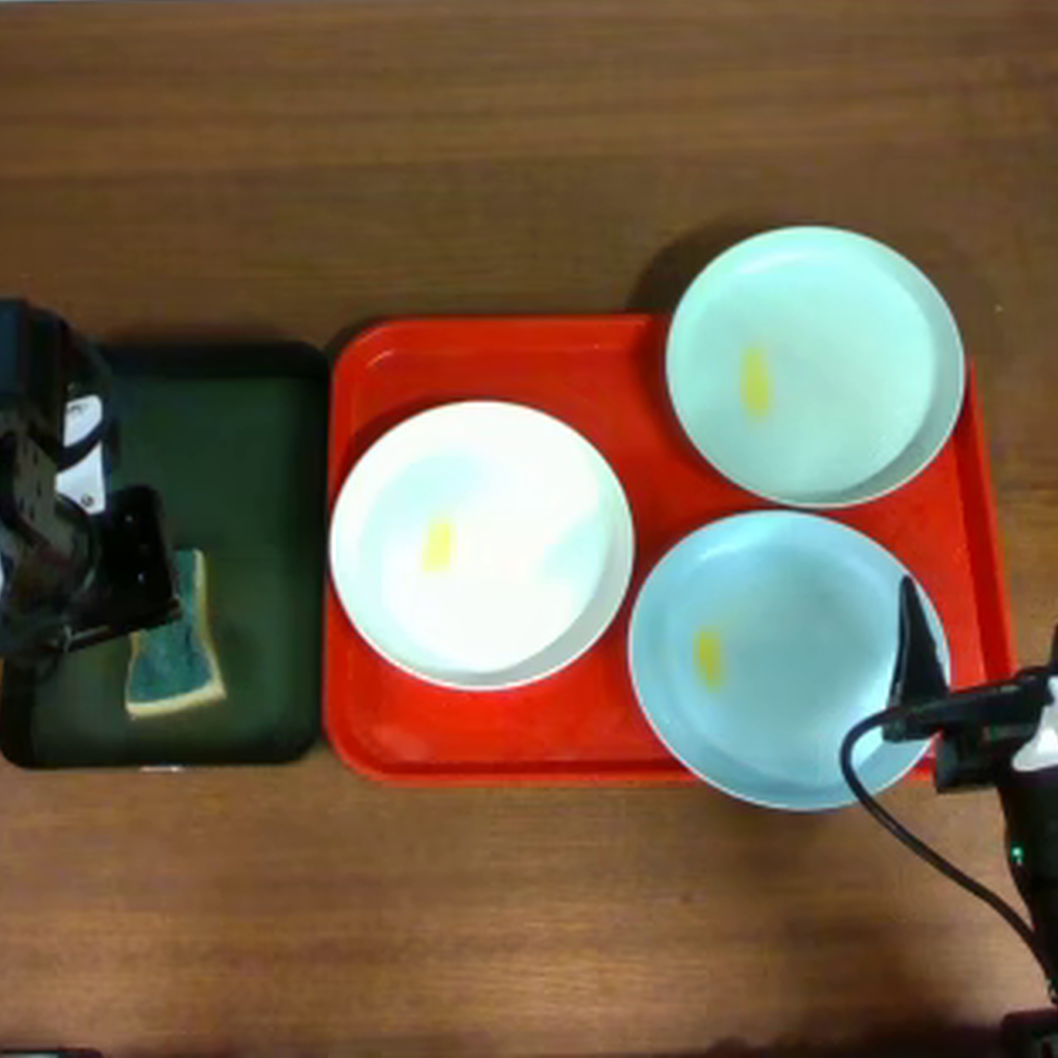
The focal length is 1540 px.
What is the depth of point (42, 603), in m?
0.706
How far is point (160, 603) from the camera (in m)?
0.746
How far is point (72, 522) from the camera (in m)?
0.705
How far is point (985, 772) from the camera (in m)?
0.732
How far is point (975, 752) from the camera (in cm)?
70.0
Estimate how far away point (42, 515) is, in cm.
62.6
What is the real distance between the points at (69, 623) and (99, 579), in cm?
2.8
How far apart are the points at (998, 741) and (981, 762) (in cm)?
2.0
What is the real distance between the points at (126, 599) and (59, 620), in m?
0.034
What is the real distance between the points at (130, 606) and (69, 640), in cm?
3.6
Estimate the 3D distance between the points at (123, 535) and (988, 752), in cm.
42.2
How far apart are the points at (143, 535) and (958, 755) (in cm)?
40.0
